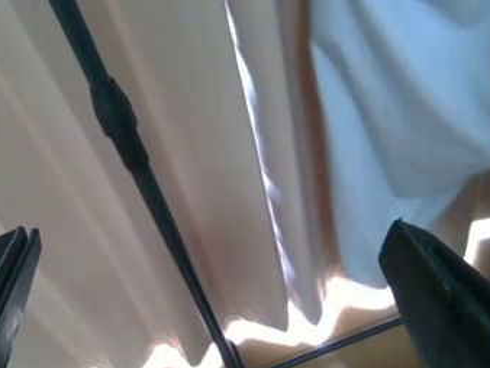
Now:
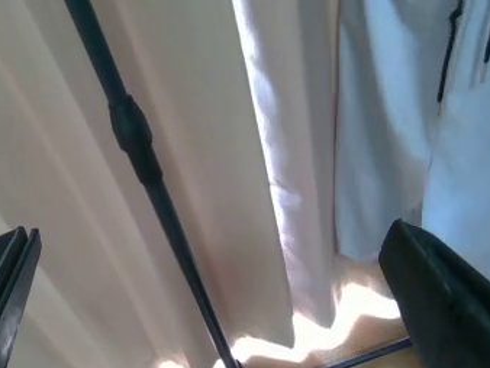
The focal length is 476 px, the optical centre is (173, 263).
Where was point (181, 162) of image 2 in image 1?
[171, 148]
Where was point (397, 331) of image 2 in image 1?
[387, 312]
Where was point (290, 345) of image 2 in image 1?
[284, 328]
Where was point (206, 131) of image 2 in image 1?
[195, 116]
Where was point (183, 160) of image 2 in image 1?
[172, 145]
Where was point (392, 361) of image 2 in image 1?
[383, 342]
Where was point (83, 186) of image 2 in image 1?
[71, 174]
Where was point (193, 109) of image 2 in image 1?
[181, 94]
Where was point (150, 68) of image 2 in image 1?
[136, 53]
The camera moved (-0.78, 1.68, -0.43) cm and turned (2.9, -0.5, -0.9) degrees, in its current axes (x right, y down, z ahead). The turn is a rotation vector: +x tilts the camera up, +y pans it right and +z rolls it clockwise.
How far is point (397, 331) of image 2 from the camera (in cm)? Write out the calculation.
In image 1: (387, 312)
Lens distortion: small
Without the rotation = (387, 312) rotated by (-2.9, 0.5, 0.9) degrees = (392, 340)
Disparity in y = 340 - 331 = 9 px, too small to triangulate
Depth by eye ≈ 108.4 cm
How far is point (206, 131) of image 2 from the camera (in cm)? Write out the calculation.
In image 1: (195, 116)
Lens distortion: small
Without the rotation = (195, 116) rotated by (-2.9, 0.5, 0.9) degrees = (201, 142)
Disparity in y = 142 - 131 = 11 px
Pixels from centre = 142 - 263 = -121 px
Depth = (focal length * move down - pixels from centre * move ahead) / disparity = (476 * 1.68 - (-121) * (-0.43)) / 11 = (799.68 - 52.03) / 11 = 747.65 / 11 = 68.0 cm
